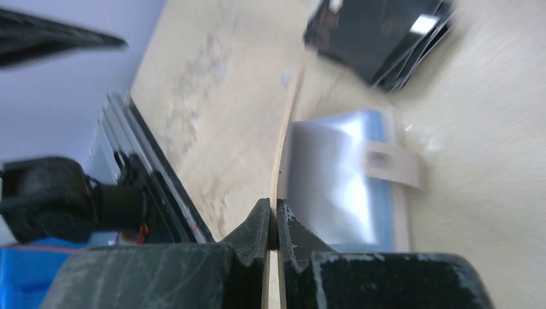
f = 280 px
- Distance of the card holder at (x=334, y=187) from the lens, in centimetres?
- approx. 19.2 cm
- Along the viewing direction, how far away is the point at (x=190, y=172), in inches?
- approx. 13.7 in
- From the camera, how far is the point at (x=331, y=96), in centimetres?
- approx. 23.0 cm
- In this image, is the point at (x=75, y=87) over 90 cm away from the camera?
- no
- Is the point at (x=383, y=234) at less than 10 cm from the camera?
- no
